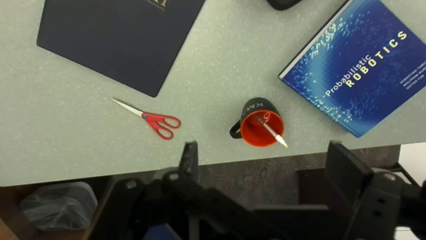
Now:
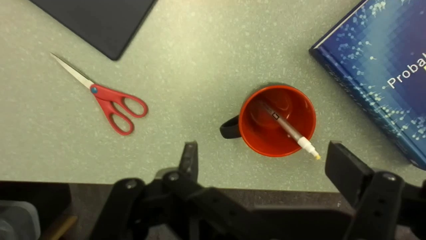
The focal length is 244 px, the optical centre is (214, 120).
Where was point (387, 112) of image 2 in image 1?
[328, 109]
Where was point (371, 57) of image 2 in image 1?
[314, 81]
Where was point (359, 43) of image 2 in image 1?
[306, 74]
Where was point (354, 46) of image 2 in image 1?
[303, 76]
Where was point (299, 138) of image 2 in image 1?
[275, 136]
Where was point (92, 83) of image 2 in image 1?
[141, 112]
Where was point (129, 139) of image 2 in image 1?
[171, 141]
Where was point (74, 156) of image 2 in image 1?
[136, 156]
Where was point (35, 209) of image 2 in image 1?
[89, 186]
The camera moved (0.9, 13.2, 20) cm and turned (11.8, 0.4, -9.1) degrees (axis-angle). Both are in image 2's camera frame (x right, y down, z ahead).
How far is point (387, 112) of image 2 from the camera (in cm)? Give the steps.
Match in image 1: (328, 109)
Lens distortion: small
With the camera's turn undone = (328, 109) rotated by (-11.8, -0.4, 9.1) degrees = (324, 178)
Disparity in y = 178 - 112 = 66 px
Pixels from centre = 178 - 120 = 58 px
Depth = (focal length × move down - pixels from centre × move ahead) / disparity = (244 × 13.2 - 58 × 20) / 66 = (3220.8 - 1160) / 66 = 2060.8 / 66 = 31.2 cm
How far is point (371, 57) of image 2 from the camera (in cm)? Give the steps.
Match in image 1: (314, 81)
Lens distortion: small
With the camera's turn undone = (314, 81) rotated by (-11.8, -0.4, 9.1) degrees = (312, 147)
Disparity in y = 147 - 57 = 90 px
Pixels from centre = 147 - 120 = 27 px
Depth = (focal length × move down - pixels from centre × move ahead) / disparity = (244 × 13.2 - 27 × 20) / 90 = (3220.8 - 540) / 90 = 2680.8 / 90 = 29.8 cm
